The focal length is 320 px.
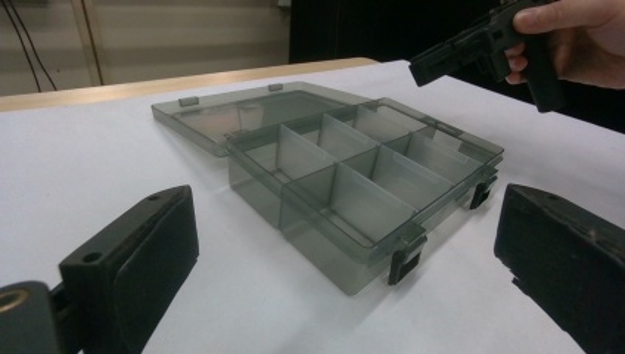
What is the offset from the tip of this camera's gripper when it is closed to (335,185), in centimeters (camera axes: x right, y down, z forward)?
(0.6, -0.2, 11.0)

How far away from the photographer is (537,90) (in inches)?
12.29

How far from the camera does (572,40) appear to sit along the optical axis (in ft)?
0.966

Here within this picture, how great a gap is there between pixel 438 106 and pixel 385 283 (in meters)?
0.355

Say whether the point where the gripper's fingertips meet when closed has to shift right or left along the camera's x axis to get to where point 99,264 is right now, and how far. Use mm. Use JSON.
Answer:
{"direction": "left", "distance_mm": 47}

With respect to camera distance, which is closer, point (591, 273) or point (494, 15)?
point (591, 273)

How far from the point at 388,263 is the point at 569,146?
1.245 feet

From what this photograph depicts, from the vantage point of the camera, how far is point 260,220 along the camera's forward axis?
8.66 inches

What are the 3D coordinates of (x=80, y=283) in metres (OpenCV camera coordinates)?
(-0.041, 0.019, 0.055)

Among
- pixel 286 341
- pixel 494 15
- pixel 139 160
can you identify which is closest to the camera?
pixel 286 341

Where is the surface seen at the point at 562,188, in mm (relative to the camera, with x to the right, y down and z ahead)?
(252, 11, 321)

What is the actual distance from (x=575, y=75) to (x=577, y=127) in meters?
0.230

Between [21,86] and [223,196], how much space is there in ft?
4.466

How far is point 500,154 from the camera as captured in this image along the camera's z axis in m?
0.266

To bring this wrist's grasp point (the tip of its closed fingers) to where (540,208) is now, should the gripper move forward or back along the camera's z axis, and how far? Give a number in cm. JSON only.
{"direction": "back", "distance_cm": 3.8}

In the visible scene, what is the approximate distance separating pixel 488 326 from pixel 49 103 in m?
0.469

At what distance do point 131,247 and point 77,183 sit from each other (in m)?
0.208

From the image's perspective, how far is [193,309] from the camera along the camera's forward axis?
0.528 feet

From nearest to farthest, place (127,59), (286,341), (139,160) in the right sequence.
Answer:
(286,341) < (139,160) < (127,59)

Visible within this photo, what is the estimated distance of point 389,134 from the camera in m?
0.296

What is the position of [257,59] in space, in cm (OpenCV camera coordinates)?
(-30.8, -64.9, 176.2)

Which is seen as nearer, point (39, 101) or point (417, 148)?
point (417, 148)

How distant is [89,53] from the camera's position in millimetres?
1223

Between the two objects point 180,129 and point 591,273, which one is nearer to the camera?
point 591,273

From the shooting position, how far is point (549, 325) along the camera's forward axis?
18.3cm

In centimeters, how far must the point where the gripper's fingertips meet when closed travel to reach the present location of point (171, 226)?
5.7

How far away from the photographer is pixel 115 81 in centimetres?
134.4
